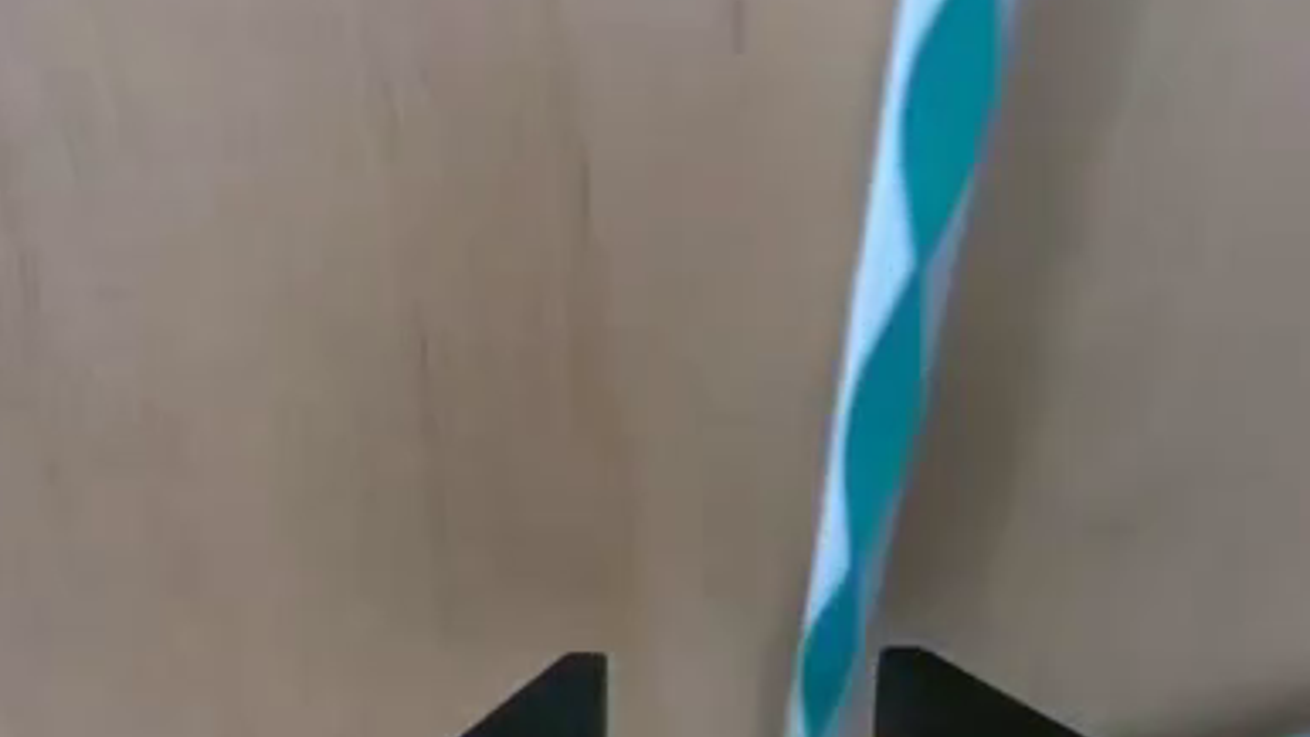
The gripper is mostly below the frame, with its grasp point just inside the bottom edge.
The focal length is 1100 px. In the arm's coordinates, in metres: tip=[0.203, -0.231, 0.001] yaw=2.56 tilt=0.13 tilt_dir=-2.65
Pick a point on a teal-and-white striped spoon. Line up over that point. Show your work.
Teal-and-white striped spoon: pixel (870, 473)
Spot straight below the gripper: (743, 666)
Offset right in the picture ≈ 0.012 m
Offset up in the picture ≈ 0.021 m
Picture right, in the arm's axes = (cos(yaw), sin(yaw)) = (cos(2.56), sin(2.56)) = (-0.836, 0.549)
Picture up, in the arm's axes = (-sin(yaw), cos(yaw)) = (-0.549, -0.836)
Move = offset right × picture right + offset up × picture up = 0.012 × (-0.836, 0.549) + 0.021 × (-0.549, -0.836) = (-0.022, -0.011) m
Target = tip + move = (0.203, -0.231) + (-0.022, -0.011) = (0.181, -0.242) m
Length of the move = √((-0.022)² + (-0.011)²) = 0.025 m
Lined up already (within 0.02 m)? 0.025 ≥ 0.02, so no
